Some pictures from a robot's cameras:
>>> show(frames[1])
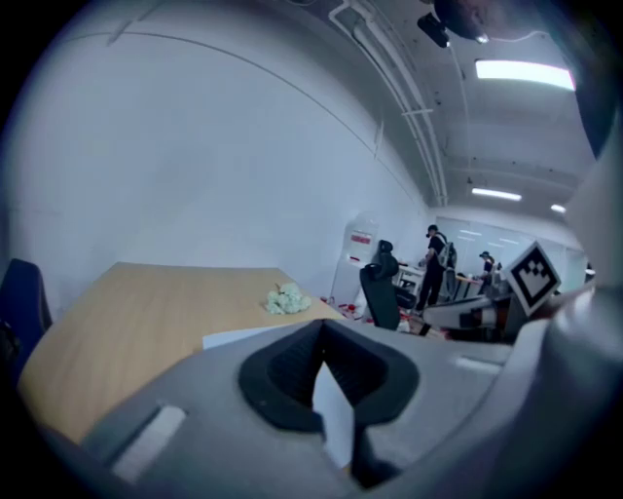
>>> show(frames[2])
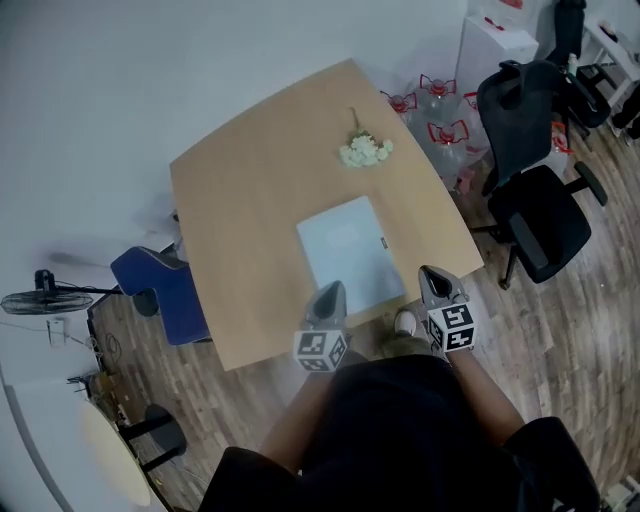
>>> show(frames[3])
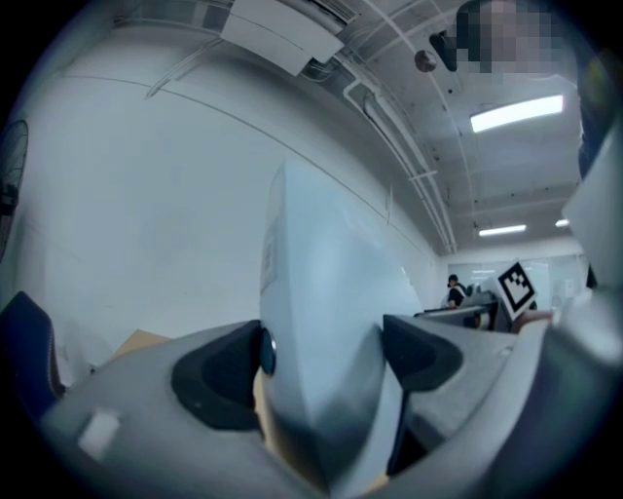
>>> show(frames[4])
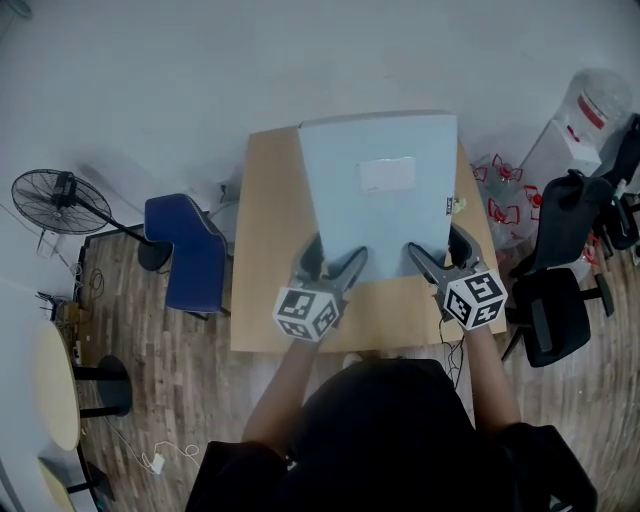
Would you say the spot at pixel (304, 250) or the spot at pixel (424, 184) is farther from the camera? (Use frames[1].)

The spot at pixel (424, 184).

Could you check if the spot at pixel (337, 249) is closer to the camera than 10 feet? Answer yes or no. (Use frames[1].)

Yes.

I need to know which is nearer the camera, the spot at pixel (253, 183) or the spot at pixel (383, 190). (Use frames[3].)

The spot at pixel (253, 183).

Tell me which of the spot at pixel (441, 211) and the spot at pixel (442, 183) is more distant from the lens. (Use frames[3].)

The spot at pixel (442, 183).

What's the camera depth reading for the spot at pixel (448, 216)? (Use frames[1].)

12.6 feet.

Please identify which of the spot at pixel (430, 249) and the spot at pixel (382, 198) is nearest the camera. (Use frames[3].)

The spot at pixel (382, 198).

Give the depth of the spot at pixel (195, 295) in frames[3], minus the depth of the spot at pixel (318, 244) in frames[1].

-2.2 feet.

